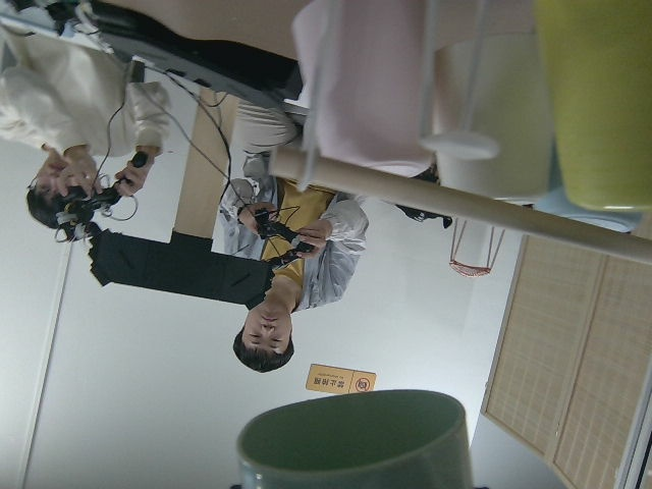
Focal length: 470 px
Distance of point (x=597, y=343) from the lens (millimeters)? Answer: 1446 millimeters, roughly.
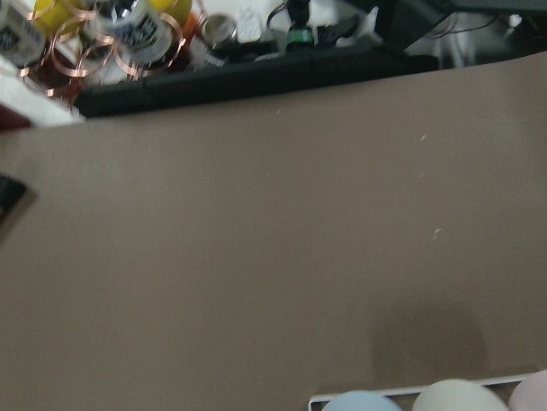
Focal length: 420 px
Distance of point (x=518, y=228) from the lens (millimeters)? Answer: 417 millimeters, roughly.
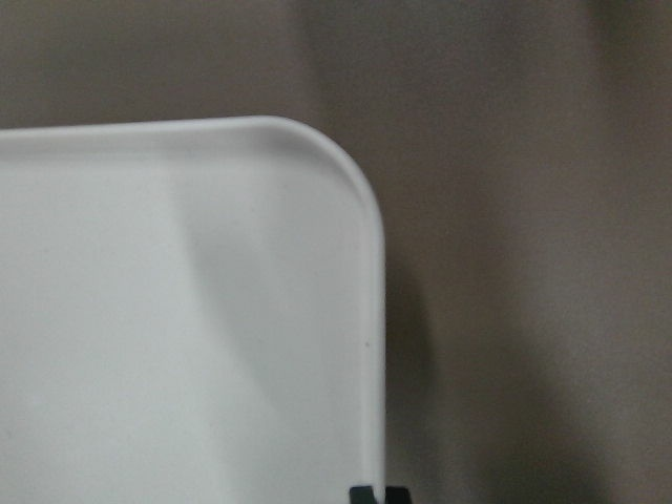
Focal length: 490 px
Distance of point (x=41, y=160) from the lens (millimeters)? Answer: 184 millimeters, roughly.
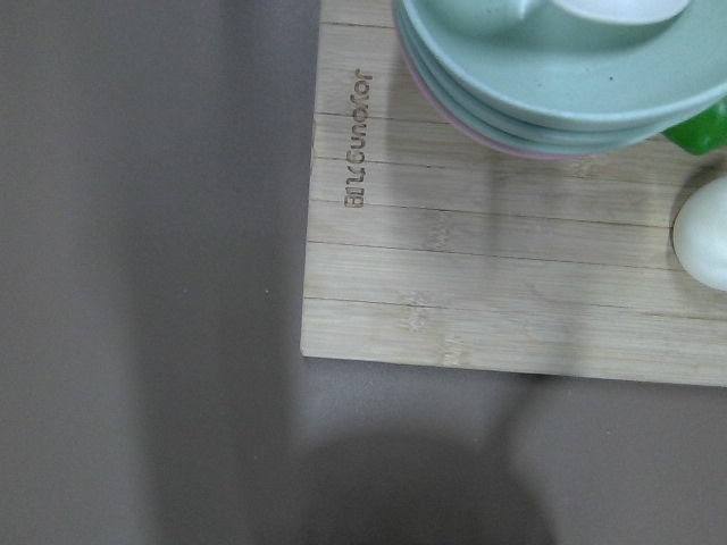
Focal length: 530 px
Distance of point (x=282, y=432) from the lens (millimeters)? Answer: 316 millimeters, roughly.
